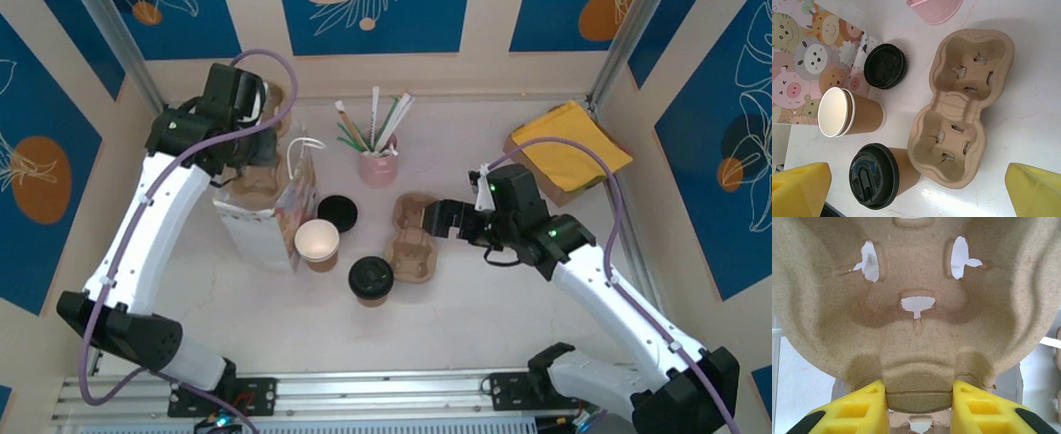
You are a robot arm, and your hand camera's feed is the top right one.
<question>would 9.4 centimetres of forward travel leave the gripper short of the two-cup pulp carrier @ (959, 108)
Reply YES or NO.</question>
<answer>YES</answer>
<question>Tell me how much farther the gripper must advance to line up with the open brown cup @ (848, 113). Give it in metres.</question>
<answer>0.183 metres</answer>
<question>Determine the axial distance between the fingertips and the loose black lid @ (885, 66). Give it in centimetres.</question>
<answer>29.5 centimetres</answer>
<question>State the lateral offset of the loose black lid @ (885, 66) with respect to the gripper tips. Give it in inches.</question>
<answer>Left by 2.6 inches</answer>
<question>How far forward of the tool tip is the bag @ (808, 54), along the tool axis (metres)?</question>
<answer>0.226 metres</answer>
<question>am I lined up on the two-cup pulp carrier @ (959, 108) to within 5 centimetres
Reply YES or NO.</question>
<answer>NO</answer>
